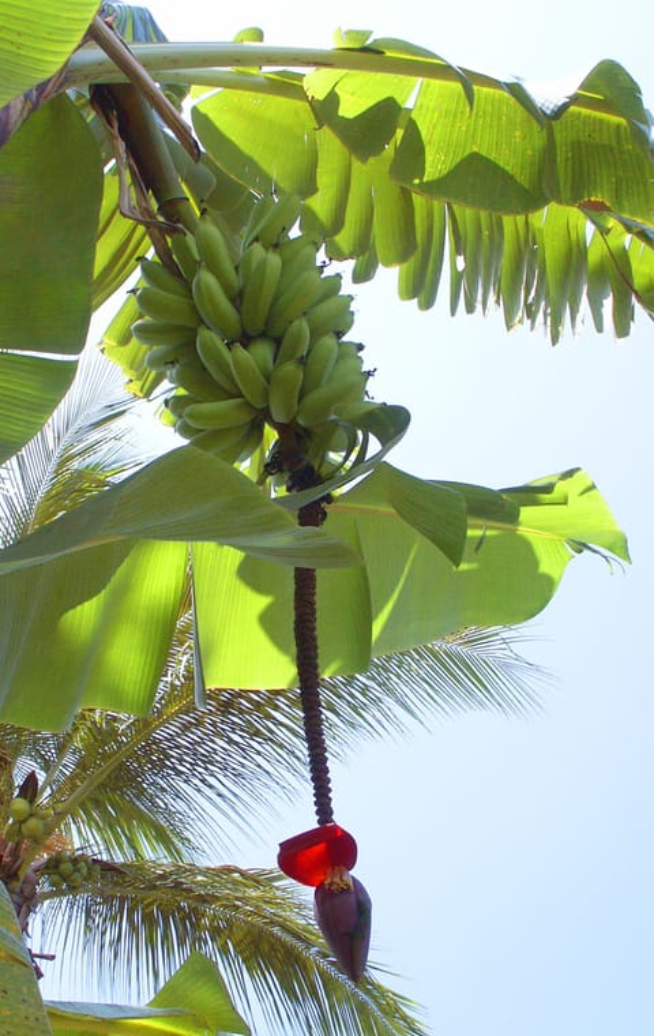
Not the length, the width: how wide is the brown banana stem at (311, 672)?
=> about 0.03 m
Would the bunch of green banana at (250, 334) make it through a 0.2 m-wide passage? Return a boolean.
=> false
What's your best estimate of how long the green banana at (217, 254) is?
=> about 0.15 m
